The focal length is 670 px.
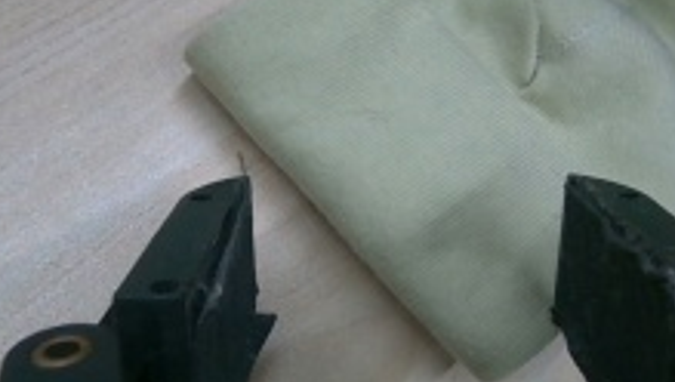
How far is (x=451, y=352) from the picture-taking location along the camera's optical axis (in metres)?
0.12

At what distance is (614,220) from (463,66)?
0.146 ft

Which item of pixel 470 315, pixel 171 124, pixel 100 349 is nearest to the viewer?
pixel 100 349

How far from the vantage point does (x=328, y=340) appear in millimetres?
119

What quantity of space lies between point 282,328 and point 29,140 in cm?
5.5

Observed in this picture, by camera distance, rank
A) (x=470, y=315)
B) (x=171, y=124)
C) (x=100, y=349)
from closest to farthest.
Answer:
(x=100, y=349)
(x=470, y=315)
(x=171, y=124)

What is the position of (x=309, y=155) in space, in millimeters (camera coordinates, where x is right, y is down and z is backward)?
(-4, -5, -104)

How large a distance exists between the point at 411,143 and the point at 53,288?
63mm

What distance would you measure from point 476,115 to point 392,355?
1.78 inches

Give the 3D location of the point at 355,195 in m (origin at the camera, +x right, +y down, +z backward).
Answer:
(0.003, 0.001, -0.106)

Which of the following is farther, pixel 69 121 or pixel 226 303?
pixel 69 121

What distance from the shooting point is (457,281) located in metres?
0.10

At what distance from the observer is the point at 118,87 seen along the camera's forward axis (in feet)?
0.41

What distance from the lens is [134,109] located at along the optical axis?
12.5 centimetres

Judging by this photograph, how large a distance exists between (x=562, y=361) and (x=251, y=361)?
6.0 centimetres

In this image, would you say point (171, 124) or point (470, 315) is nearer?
point (470, 315)

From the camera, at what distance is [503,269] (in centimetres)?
10.2

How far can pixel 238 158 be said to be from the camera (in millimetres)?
127

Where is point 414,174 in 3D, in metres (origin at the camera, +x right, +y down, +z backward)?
(0.012, -0.003, -0.104)

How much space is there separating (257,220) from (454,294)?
0.133 feet

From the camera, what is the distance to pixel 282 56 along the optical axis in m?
0.11

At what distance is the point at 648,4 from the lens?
0.448 feet

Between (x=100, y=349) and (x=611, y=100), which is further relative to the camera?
(x=611, y=100)
